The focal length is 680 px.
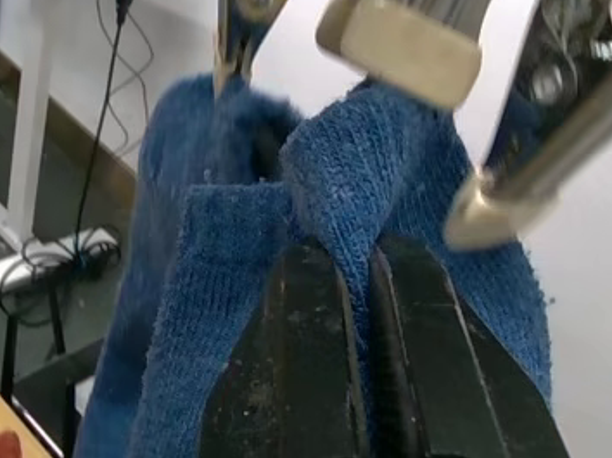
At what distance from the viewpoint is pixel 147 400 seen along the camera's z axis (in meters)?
0.113

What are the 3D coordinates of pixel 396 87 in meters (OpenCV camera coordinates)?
(0.015, -0.024, 0.113)

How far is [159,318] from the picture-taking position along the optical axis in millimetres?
120

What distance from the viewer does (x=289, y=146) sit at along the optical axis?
10.8 cm

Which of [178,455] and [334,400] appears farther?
[178,455]

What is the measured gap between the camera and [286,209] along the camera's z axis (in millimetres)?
110

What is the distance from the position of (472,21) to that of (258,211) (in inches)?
1.92

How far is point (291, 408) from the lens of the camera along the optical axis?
0.065 meters

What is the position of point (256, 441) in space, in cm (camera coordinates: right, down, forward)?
(-0.5, 1.9, 6.3)

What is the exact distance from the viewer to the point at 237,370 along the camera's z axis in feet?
0.234

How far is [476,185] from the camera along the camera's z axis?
0.116 meters

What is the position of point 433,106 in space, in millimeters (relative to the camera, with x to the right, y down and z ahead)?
(22, -22, 118)

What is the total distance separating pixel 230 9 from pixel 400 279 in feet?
0.366

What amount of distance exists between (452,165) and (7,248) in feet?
4.591

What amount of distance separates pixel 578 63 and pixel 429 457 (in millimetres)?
70

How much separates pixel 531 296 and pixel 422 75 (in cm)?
4.1

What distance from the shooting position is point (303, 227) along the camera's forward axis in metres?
0.100

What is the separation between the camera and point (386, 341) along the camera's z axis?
0.248 ft

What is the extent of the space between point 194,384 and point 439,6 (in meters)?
0.072
